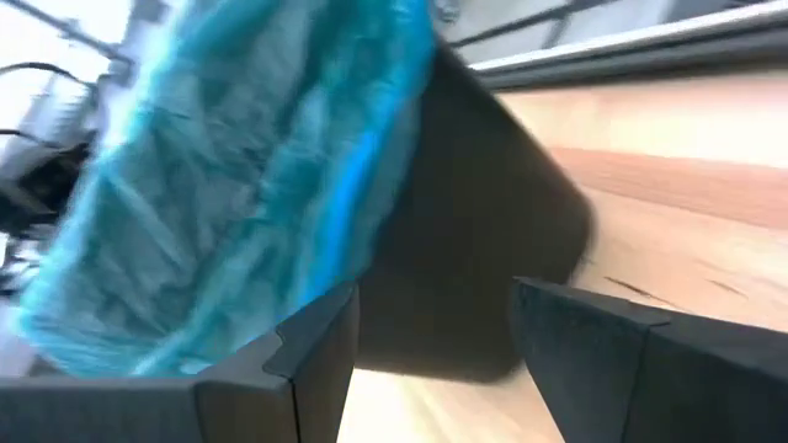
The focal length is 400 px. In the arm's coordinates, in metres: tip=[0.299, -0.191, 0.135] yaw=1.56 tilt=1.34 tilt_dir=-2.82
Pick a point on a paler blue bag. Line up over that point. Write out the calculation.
Paler blue bag: pixel (140, 278)
Going straight down, the gripper lands at: (692, 415)
Error right in the picture: about -0.077 m
Error up in the picture: about 0.022 m
Picture right, in the arm's axes = (cos(yaw), sin(yaw)) = (cos(1.56), sin(1.56)) = (0.011, 1.000)
Picture up, in the arm's axes = (-sin(yaw), cos(yaw)) = (-1.000, 0.011)
Move = error right * picture right + error up * picture up = -0.077 * (0.011, 1.000) + 0.022 * (-1.000, 0.011) = (-0.023, -0.077) m
New position = tip + move = (0.299, -0.191) + (-0.023, -0.077) = (0.276, -0.268) m
Distance to move = sqrt((-0.023)^2 + (-0.077)^2) = 0.080 m
Lined up before the move (within 0.02 m)? 0.080 >= 0.02, so no
